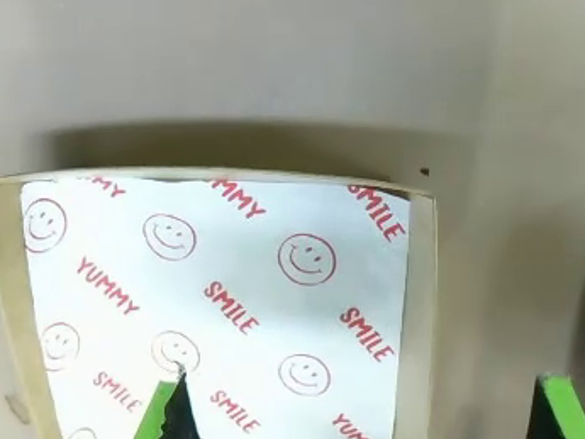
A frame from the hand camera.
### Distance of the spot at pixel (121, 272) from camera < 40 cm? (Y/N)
Y.

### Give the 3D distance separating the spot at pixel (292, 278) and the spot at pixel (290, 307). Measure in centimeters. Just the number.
1.0

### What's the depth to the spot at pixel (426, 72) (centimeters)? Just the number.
16.4

